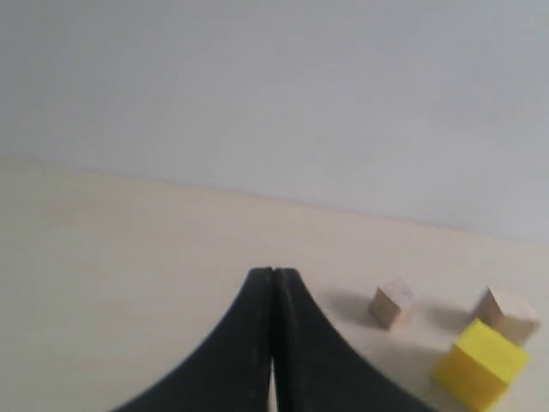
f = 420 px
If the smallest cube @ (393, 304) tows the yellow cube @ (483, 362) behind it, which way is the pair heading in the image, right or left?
left
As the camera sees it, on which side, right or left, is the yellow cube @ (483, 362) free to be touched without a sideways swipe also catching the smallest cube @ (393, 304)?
right
